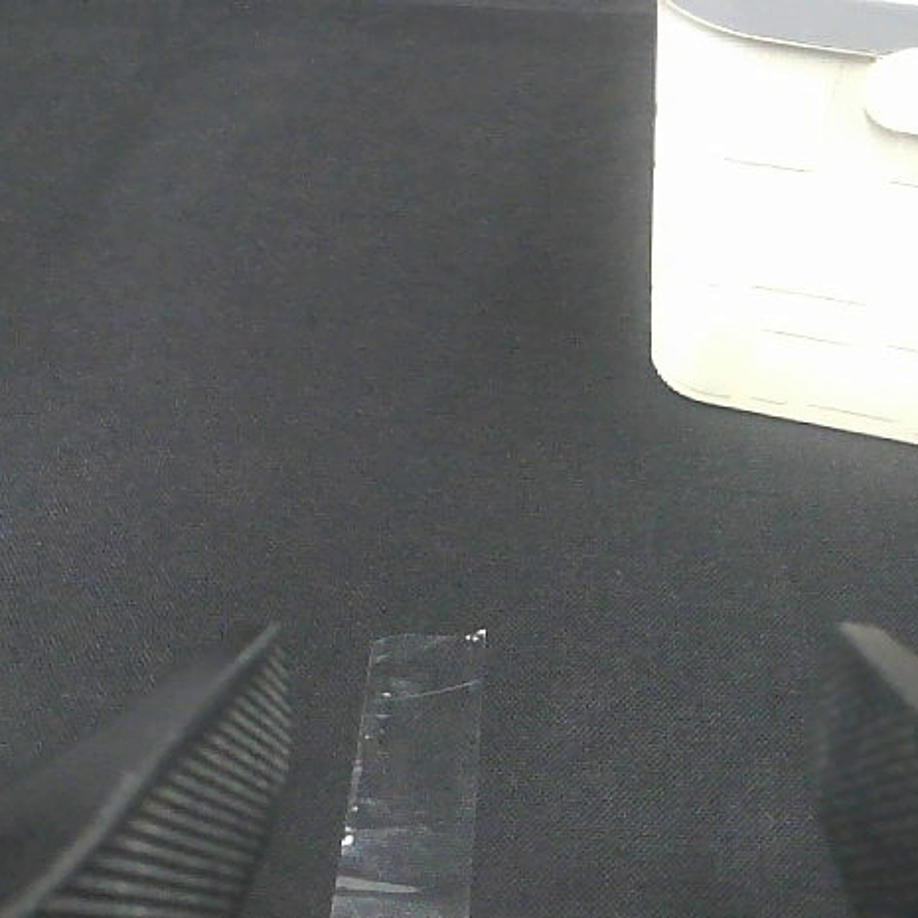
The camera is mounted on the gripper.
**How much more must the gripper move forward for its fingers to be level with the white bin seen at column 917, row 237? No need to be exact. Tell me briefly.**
Approximately 242 millimetres.

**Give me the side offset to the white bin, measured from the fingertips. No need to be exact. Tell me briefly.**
My estimate is 131 millimetres to the right.

